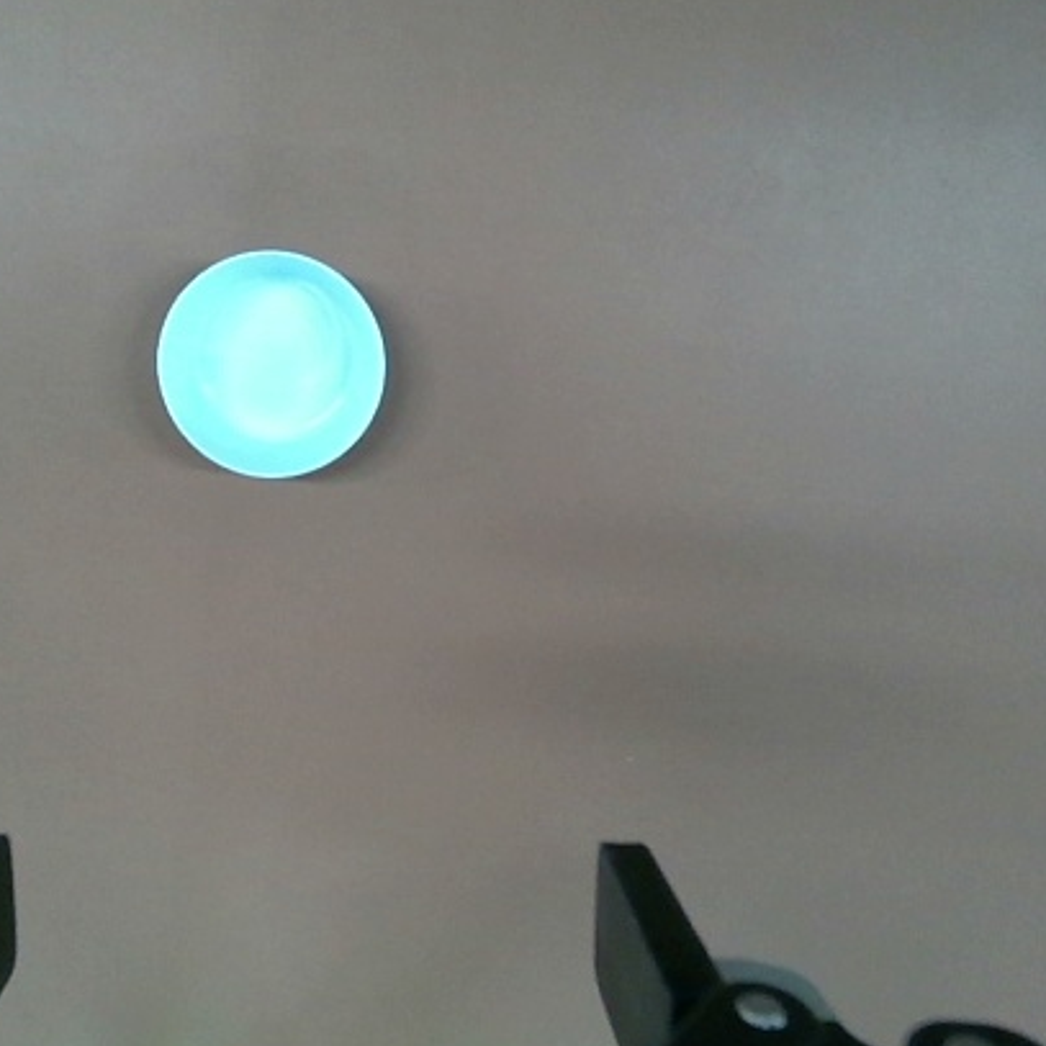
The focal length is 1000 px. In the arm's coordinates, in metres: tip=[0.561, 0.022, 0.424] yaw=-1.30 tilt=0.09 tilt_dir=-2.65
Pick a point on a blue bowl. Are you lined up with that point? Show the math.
Blue bowl: at (273, 345)
Where the gripper would land: (338, 457)
Offset right in the picture ≈ -0.036 m
Offset up in the picture ≈ 0.066 m
Picture right, in the arm's axes = (cos(yaw), sin(yaw)) = (cos(-1.30), sin(-1.30)) = (0.267, -0.964)
Picture up, in the arm's axes = (-sin(yaw), cos(yaw)) = (0.964, 0.267)
Move = offset right × picture right + offset up × picture up = -0.036 × (0.267, -0.964) + 0.066 × (0.964, 0.267) = (0.054, 0.052) m
Goal = tip + move = (0.561, 0.022) + (0.054, 0.052) = (0.615, 0.074) m
Distance to move = √(0.054² + 0.052²) = 0.075 m
Lined up (within 0.02 m)? 0.075 ≥ 0.02, so no
